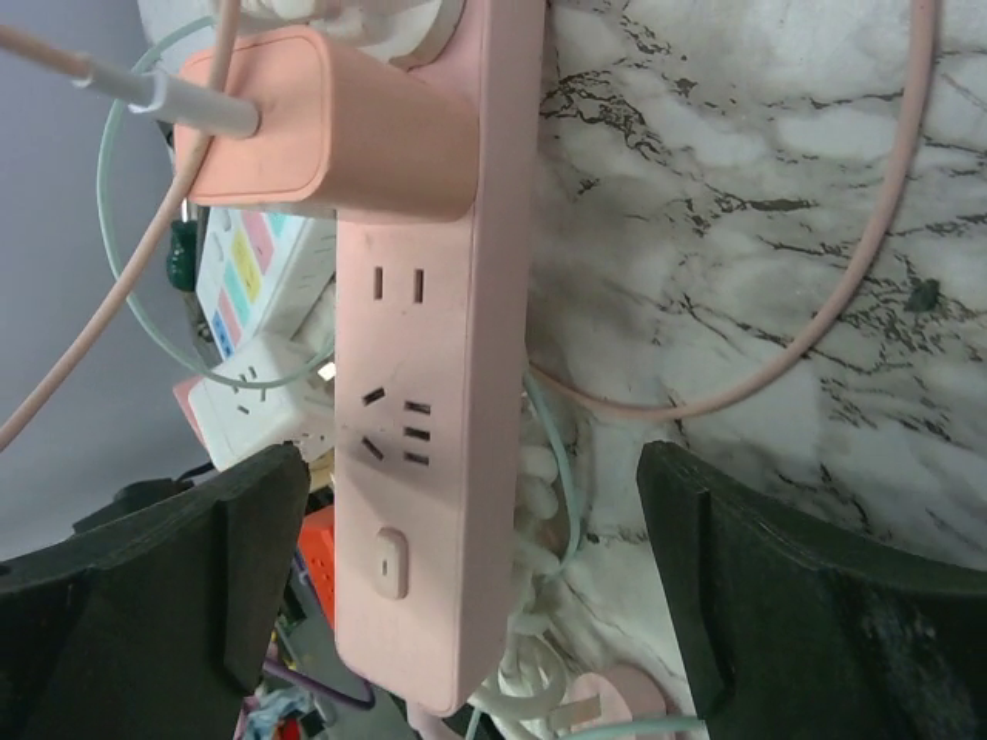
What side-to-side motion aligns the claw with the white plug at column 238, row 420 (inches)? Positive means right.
-4.9

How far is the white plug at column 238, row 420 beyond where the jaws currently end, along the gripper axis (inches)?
3.8

